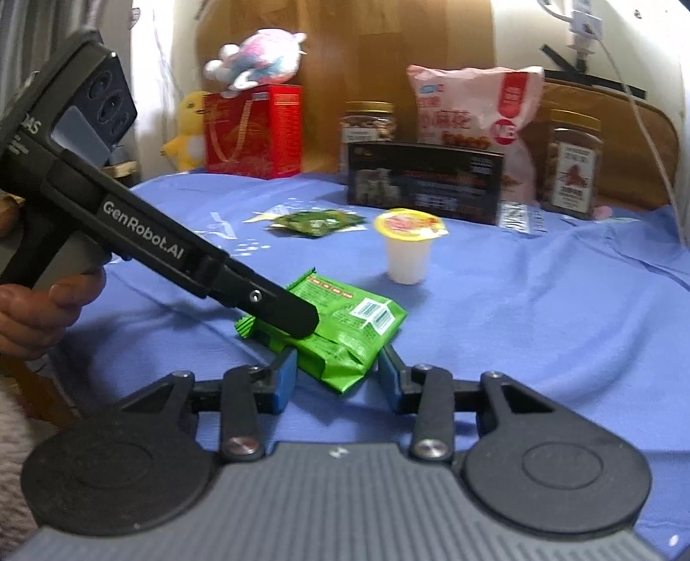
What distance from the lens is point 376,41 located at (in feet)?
1.623

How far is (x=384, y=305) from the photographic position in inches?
6.22

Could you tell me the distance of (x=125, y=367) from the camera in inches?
6.03

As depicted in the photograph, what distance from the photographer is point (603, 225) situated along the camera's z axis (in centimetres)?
28.5

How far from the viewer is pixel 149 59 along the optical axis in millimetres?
657

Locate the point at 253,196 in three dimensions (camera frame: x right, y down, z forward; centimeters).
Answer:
(-12.6, -12.0, 45.5)

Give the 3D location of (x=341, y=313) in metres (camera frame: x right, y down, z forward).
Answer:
(0.001, 0.017, 0.151)

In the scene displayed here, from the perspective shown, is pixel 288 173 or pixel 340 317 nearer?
pixel 340 317

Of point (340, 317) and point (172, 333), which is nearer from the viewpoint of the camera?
point (340, 317)

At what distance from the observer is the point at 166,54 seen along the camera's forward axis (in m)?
0.694

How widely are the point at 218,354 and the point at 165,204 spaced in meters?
0.379

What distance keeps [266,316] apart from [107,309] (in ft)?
0.546

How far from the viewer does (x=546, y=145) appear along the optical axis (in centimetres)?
40.9

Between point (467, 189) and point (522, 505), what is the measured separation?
35.2cm

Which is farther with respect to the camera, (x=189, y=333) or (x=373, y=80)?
(x=373, y=80)

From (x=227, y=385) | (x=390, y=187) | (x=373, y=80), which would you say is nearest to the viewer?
(x=227, y=385)

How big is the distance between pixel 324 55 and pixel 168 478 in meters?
0.717

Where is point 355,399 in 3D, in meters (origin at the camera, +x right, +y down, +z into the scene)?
(0.008, 0.054, 0.133)

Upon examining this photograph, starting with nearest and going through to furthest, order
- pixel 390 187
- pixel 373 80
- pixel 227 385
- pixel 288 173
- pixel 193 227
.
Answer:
pixel 227 385 < pixel 193 227 < pixel 390 187 < pixel 373 80 < pixel 288 173

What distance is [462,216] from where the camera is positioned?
35.3 cm

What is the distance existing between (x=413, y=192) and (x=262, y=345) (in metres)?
0.278

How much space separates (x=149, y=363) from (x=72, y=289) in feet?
0.212

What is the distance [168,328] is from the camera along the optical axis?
186mm
